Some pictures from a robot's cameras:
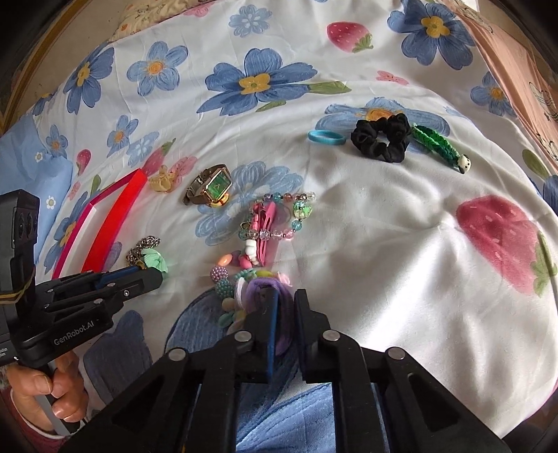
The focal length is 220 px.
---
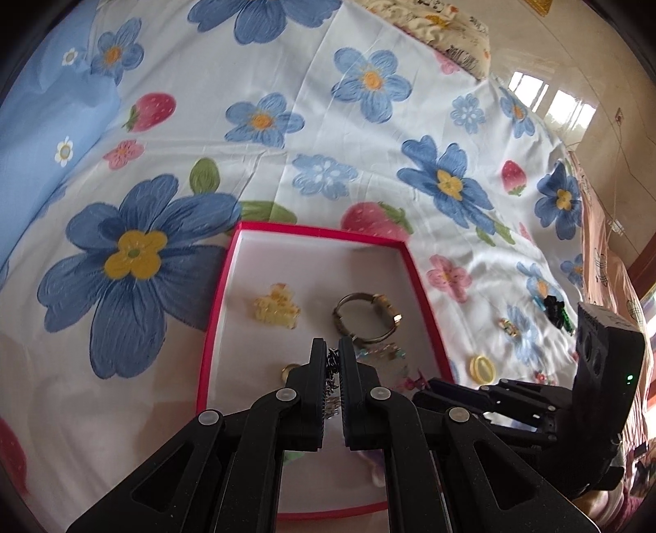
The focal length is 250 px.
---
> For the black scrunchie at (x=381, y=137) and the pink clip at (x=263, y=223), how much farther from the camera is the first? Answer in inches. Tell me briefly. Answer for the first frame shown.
1 inch, approximately.
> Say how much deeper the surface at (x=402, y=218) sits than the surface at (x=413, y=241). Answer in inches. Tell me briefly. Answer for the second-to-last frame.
Estimated 1 inch.
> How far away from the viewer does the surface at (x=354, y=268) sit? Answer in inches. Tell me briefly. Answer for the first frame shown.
Around 5 inches.
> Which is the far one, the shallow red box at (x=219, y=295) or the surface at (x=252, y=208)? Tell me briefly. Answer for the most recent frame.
I think the surface at (x=252, y=208).
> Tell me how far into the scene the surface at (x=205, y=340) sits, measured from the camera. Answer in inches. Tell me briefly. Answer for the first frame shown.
I'd estimate 5 inches.
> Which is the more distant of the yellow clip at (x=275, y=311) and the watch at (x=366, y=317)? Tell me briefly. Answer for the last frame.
It's the watch.
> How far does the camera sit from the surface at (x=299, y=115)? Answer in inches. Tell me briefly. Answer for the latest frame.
The surface at (x=299, y=115) sits about 16 inches away.
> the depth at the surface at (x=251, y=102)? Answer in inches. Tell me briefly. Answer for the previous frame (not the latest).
It's about 15 inches away.
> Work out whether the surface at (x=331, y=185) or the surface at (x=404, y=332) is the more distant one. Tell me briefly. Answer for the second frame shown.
Farther: the surface at (x=331, y=185)
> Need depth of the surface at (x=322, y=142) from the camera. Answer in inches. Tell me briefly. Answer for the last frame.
Somewhere near 17 inches.
